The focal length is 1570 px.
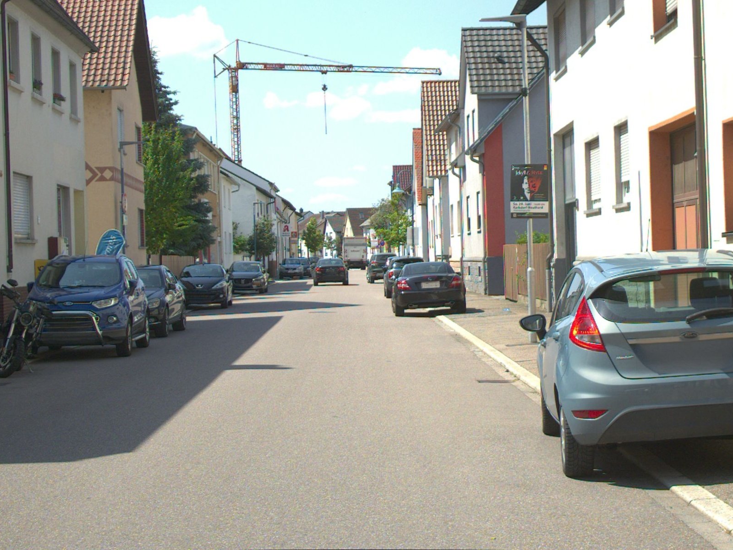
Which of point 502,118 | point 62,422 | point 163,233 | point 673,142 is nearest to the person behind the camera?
point 62,422

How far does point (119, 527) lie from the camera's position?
8733 millimetres

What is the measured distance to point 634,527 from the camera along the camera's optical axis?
8.85m

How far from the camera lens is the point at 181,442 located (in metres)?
12.7

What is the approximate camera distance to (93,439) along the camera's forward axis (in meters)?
13.3

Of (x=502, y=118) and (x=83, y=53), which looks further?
(x=502, y=118)

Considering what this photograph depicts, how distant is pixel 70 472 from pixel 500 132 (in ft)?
142

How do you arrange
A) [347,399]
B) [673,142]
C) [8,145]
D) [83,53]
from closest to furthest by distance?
[347,399] < [673,142] < [8,145] < [83,53]

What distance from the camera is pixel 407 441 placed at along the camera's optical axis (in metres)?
12.9

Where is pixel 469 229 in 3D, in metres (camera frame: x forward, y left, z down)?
(65.54, -4.29, -1.90)

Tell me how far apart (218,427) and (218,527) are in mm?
5008

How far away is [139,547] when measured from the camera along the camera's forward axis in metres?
8.21

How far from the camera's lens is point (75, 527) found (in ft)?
29.0

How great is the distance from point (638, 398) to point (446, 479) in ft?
4.91

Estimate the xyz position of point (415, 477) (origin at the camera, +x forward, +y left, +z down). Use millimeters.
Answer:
(10784, -338, 1382)

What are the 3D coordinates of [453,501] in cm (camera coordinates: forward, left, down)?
(980, -54, 140)

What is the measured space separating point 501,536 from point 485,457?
3.36m

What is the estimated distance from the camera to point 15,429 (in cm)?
1430

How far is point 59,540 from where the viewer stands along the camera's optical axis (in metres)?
8.41

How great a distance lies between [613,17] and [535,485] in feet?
61.3

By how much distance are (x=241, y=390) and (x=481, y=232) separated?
4195 centimetres

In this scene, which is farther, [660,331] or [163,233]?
[163,233]

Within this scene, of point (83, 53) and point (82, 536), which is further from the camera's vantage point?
point (83, 53)
